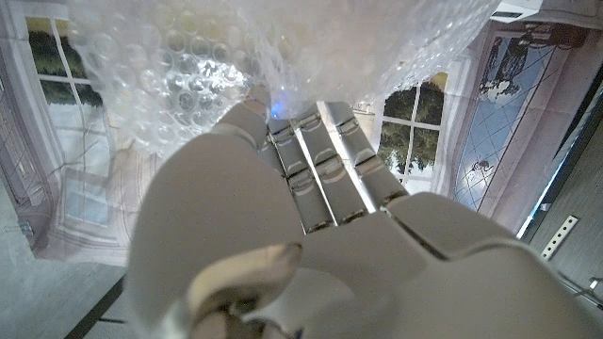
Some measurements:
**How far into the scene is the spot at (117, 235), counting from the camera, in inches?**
24.2 in

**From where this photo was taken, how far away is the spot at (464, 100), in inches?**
21.2 in

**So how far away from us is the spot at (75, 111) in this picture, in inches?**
22.6 in

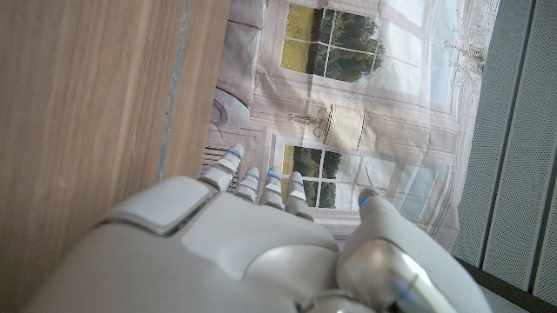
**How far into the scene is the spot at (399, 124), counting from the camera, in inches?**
22.2 in

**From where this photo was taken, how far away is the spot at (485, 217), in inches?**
43.6 in

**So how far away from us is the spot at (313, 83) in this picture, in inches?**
20.7 in

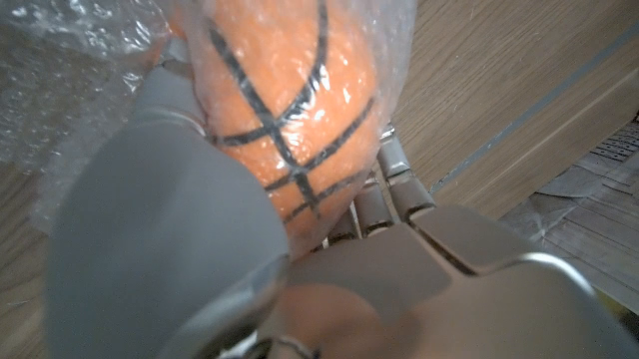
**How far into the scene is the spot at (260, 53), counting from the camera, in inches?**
2.9 in

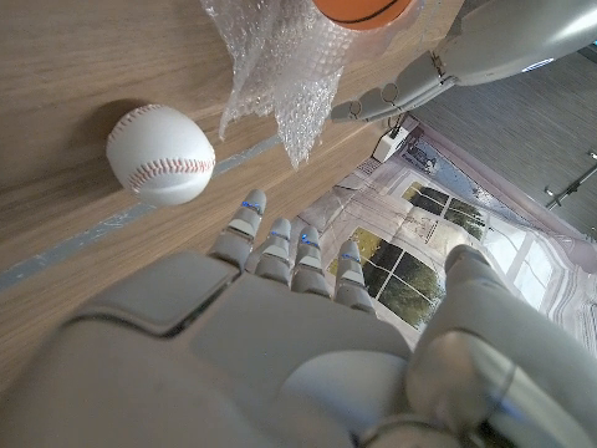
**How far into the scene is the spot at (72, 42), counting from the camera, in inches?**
7.4 in

